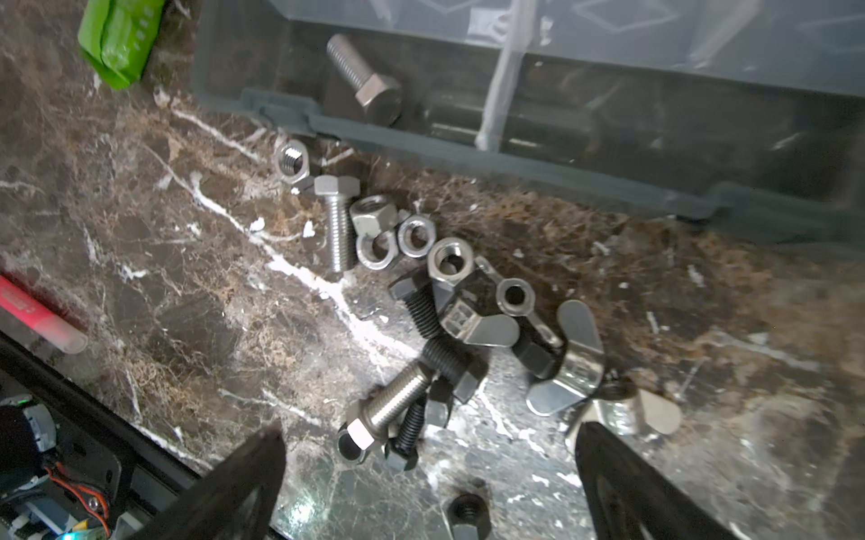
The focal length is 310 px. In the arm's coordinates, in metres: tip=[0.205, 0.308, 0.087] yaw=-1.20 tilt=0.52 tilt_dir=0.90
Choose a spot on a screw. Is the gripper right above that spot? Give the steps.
Screw: at (380, 91)
Spot straight below the gripper: (461, 373)
Gap right in the image ≈ -0.039 m
Gap up in the image ≈ 0.131 m
Image right, in the arm's axes = (cos(yaw), sin(yaw)) = (cos(-1.20), sin(-1.20)) = (0.362, -0.932)
Image up, in the arm's axes = (-sin(yaw), cos(yaw)) = (0.932, 0.362)
Move = gap right × image right + gap up × image up = -0.039 × (0.362, -0.932) + 0.131 × (0.932, 0.362) = (0.108, 0.084) m
Goal = tip + move = (0.205, 0.308) + (0.108, 0.084) = (0.313, 0.392) m
Distance to move = √(0.108² + 0.084²) = 0.137 m
Lined up (within 0.02 m)? 0.137 ≥ 0.02, so no
